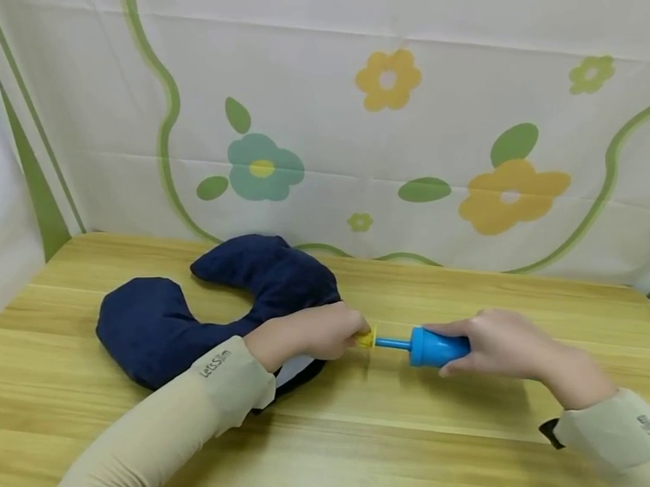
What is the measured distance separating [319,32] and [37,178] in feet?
1.543

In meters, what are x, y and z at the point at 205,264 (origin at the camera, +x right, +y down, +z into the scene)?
(-0.186, 0.037, 0.614)

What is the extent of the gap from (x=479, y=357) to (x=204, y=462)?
0.325 m

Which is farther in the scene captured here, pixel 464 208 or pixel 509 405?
pixel 464 208

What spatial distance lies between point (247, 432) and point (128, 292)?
0.838 ft

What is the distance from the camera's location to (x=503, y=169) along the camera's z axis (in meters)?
0.583

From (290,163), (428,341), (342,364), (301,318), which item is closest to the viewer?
(301,318)

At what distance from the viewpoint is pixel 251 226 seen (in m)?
0.687

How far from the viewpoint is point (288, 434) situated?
1.468 ft

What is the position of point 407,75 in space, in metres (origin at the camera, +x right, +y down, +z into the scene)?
(0.102, -0.229, 0.506)

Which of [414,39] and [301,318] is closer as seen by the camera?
[301,318]

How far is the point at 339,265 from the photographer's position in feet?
2.306

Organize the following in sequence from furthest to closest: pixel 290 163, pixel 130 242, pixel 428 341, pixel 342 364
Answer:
1. pixel 130 242
2. pixel 290 163
3. pixel 342 364
4. pixel 428 341

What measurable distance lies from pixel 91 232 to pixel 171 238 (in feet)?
0.493

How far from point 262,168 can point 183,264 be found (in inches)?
8.76

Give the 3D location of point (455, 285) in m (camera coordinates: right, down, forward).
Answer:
(0.224, 0.080, 0.685)

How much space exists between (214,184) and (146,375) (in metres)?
0.341

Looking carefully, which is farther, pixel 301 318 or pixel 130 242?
pixel 130 242

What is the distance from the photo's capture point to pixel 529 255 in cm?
67.6

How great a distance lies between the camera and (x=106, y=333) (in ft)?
1.560

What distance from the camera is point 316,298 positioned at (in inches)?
21.56

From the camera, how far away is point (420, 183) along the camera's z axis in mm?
610

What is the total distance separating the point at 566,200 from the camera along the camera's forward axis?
0.614 m
